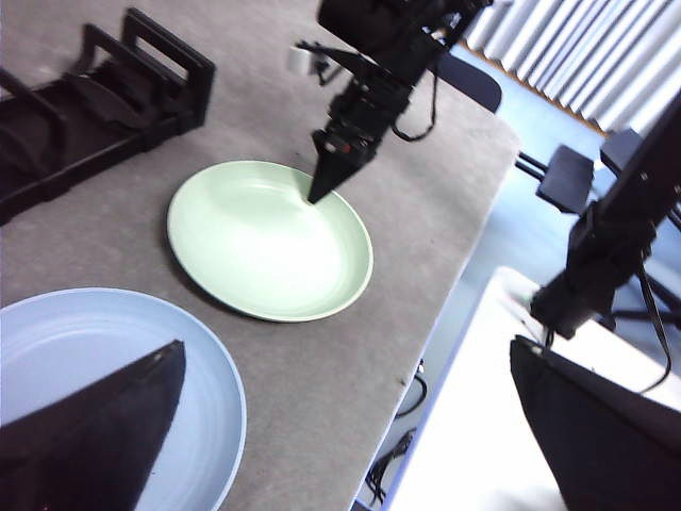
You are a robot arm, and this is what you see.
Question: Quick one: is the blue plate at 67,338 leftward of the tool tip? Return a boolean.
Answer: true

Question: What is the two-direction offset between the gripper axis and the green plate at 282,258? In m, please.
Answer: left: 0.066 m, down: 0.099 m

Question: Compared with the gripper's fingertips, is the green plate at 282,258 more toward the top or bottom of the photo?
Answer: top

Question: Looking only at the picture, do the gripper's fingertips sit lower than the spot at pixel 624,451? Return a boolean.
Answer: false

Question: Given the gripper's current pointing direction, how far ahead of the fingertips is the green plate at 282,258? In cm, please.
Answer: ~33.7 cm

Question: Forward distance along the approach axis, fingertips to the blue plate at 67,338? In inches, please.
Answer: ~7.7 in

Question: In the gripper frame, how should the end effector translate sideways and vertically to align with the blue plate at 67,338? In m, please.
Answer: left: 0.205 m, down: 0.108 m

